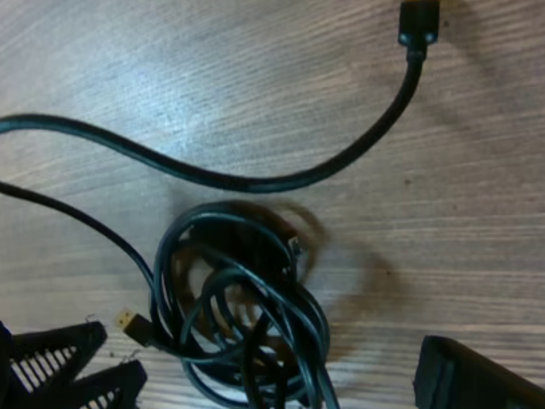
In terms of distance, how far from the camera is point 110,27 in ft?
0.870

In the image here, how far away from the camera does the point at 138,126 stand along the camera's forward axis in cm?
27.2

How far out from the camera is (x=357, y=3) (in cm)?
20.5

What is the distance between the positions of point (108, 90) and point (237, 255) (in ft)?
0.463

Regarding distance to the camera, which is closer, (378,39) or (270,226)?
(378,39)

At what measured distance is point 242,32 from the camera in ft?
0.756

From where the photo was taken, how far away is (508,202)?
0.199 m

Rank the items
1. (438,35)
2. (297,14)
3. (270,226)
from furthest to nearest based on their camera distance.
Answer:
(270,226) → (297,14) → (438,35)

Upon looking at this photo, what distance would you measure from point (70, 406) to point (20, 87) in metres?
0.243

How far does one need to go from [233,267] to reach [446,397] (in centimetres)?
16.1

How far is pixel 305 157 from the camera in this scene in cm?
23.2

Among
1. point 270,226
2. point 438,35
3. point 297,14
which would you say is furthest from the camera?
point 270,226

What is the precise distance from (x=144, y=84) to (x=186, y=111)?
0.035m

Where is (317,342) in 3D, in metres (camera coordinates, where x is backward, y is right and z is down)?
(-0.227, 0.022, 0.071)

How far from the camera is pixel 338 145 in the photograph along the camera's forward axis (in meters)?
0.223

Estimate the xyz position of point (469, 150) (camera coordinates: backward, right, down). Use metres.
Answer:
(-0.200, 0.085, -0.024)

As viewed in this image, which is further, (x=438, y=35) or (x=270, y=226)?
(x=270, y=226)

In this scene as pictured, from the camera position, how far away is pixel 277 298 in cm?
22.6

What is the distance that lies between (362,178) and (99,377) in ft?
0.539

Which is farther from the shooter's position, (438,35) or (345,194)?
(345,194)

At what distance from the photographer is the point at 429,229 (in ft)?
0.705

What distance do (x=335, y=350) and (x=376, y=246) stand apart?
6.7cm

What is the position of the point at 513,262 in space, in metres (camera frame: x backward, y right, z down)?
(-0.204, 0.105, 0.025)
